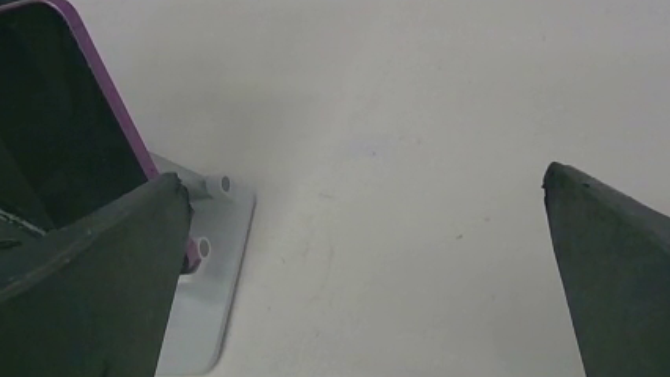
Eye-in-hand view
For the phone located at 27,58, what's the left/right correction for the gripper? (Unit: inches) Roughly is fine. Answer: 6 left
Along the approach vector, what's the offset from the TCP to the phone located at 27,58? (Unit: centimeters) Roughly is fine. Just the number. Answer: 10
